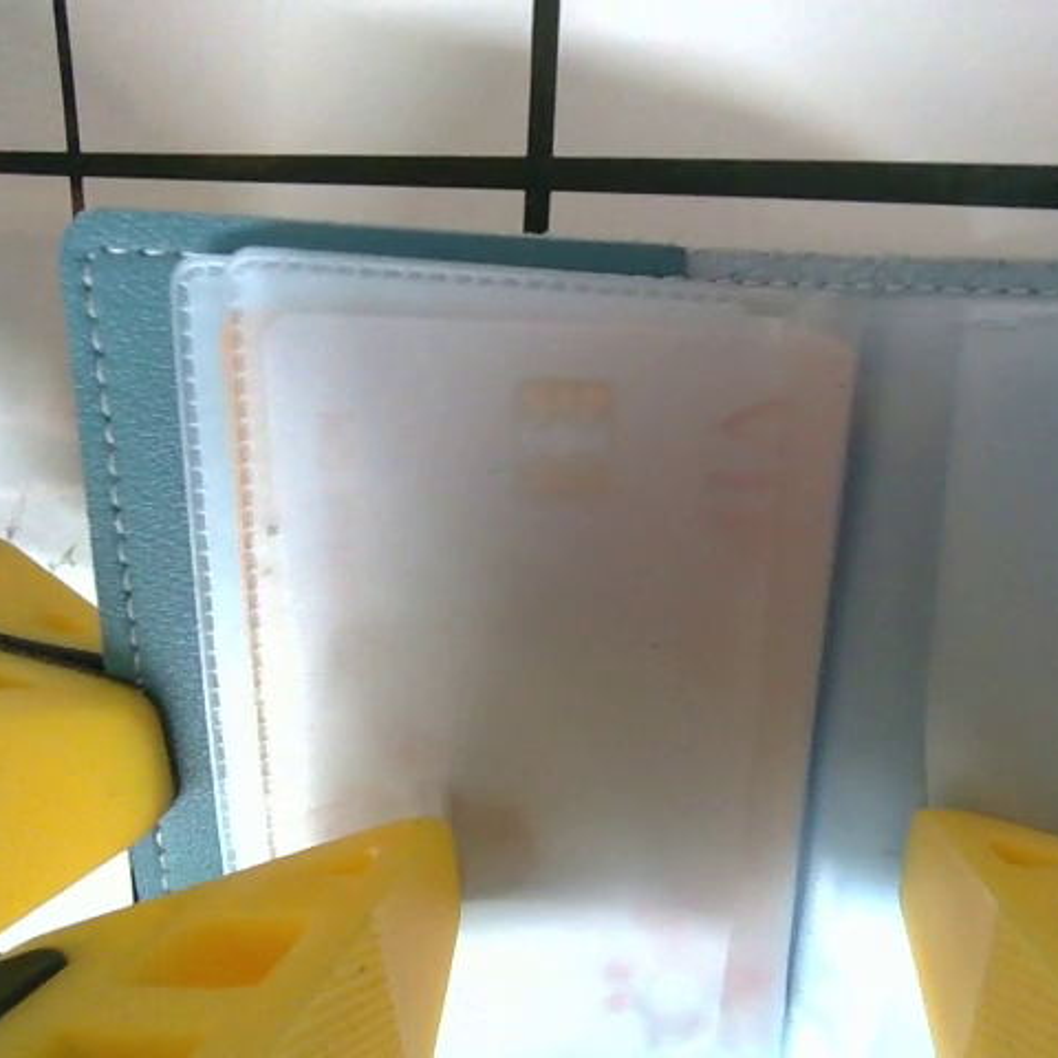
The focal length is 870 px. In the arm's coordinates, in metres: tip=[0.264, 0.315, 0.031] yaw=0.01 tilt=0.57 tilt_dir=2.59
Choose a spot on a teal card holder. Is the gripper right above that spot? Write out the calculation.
Teal card holder: at (117, 466)
Spot straight below the gripper: (682, 859)
Offset right in the image ≈ -0.047 m
Offset up in the image ≈ 0.043 m
Image right, in the arm's axes = (cos(yaw), sin(yaw)) = (cos(0.01), sin(0.01)) = (1.000, 0.010)
Image up, in the arm's axes = (-sin(yaw), cos(yaw)) = (-0.010, 1.000)
Move = offset right × image right + offset up × image up = -0.047 × (1.000, 0.010) + 0.043 × (-0.010, 1.000) = (-0.047, 0.043) m
Goal = tip + move = (0.264, 0.315) + (-0.047, 0.043) = (0.217, 0.358) m
Distance to move = √((-0.047)² + 0.043²) = 0.064 m
Lined up (within 0.02 m)? 0.064 ≥ 0.02, so no
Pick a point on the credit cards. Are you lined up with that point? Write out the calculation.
Credit cards: at (536, 596)
Spot straight below the gripper: (682, 859)
Offset right in the image ≈ -0.012 m
Offset up in the image ≈ 0.030 m
Image right, in the arm's axes = (cos(yaw), sin(yaw)) = (cos(0.01), sin(0.01)) = (1.000, 0.010)
Image up, in the arm's axes = (-sin(yaw), cos(yaw)) = (-0.010, 1.000)
Move = offset right × image right + offset up × image up = -0.012 × (1.000, 0.010) + 0.030 × (-0.010, 1.000) = (-0.012, 0.030) m
Goal = tip + move = (0.264, 0.315) + (-0.012, 0.030) = (0.252, 0.345) m
Distance to move = √((-0.012)² + 0.030²) = 0.032 m
Lined up (within 0.02 m)? 0.032 ≥ 0.02, so no
